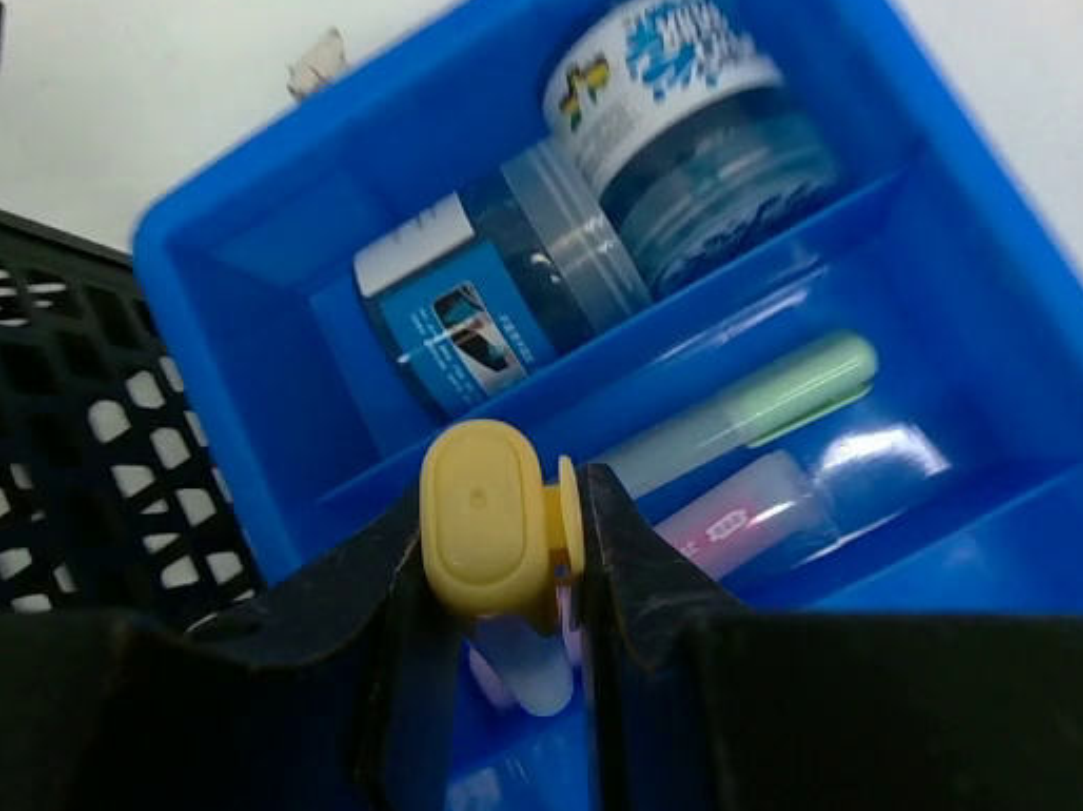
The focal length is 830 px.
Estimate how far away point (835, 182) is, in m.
0.22
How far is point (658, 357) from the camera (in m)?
0.26
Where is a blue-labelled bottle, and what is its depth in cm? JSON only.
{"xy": [456, 306], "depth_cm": 22.0}
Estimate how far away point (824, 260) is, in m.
0.25
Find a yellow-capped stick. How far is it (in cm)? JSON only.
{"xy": [494, 512], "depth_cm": 9.4}
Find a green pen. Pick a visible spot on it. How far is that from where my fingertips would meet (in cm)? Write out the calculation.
Where the fingertips would meet: at (525, 480), depth ≈ 14.9 cm
Green pen: at (761, 401), depth ≈ 24.2 cm
Ahead = object depth − fingertip depth = 24.2 − 14.9 = 9.3 cm
Right of the fingertips ≈ 6.6 cm
Down from the fingertips ≈ -1.3 cm
Total distance = √(ahead² + right² + down²) = √(9.3² + 6.6² + (-1.3)²) = 11.5 cm
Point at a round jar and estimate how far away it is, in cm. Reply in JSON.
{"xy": [709, 127], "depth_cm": 20.9}
